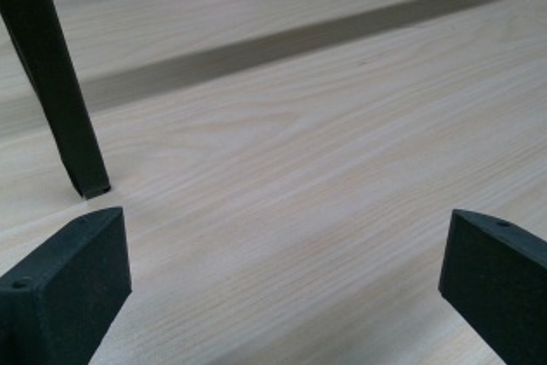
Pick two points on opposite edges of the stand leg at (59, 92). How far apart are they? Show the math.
Real size ≈ 1.1 cm
Edge pixels: (40, 101), (78, 85)
Size in the image = sqrt((78 - 40)^2 + (101 - 85)^2) = 41 px
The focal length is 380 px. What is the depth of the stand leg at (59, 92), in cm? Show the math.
Depth = focal length * real size / size in the image = 380 * 1.1 / 41 = 10.2 cm
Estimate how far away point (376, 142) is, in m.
0.159
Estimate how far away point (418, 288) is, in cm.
11.1
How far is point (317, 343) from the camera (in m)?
0.099
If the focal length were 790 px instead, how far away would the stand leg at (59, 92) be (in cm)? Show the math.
Depth = focal length * real size / size in the image = 790 * 1.1 / 41 = 21.2 cm
